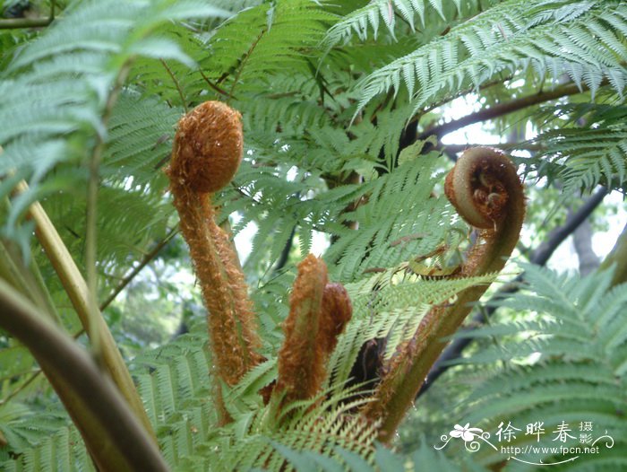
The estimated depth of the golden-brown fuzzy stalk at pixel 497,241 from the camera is 116.2 cm.
